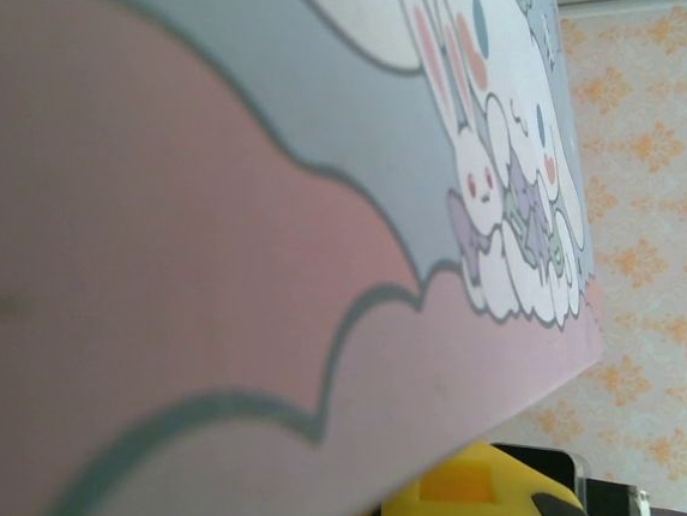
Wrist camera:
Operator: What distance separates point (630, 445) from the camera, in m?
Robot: Estimated at 0.548 m.
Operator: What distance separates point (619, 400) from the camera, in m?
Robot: Estimated at 0.557 m.
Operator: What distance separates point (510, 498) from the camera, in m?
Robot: Estimated at 0.061 m.
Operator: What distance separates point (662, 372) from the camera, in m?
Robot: Estimated at 0.539 m.
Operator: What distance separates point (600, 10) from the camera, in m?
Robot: Estimated at 0.595 m.
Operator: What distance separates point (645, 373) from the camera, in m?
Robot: Estimated at 0.546 m.
